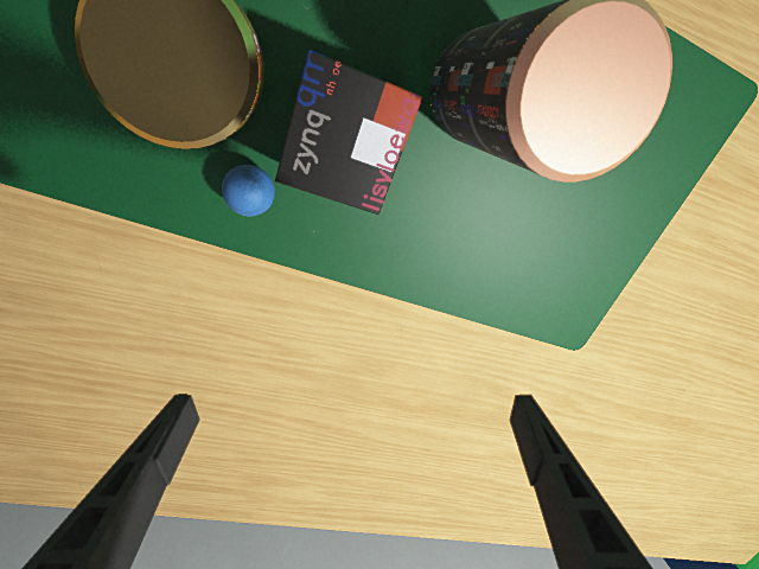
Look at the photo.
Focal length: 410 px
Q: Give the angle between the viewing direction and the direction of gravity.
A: about 28 deg
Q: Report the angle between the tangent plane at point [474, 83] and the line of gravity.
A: about 0 deg
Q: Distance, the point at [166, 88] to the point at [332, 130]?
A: about 8.6 cm
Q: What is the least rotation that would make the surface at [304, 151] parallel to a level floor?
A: about 0 deg
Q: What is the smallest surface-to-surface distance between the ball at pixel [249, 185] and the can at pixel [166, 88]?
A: about 1.7 cm
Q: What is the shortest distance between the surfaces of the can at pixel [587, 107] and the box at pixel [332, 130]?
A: about 1.6 cm
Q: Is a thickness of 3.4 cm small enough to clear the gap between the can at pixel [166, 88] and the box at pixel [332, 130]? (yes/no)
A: no
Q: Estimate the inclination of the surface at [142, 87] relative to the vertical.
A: about 90 deg
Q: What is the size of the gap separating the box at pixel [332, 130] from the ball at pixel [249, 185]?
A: about 0.8 cm
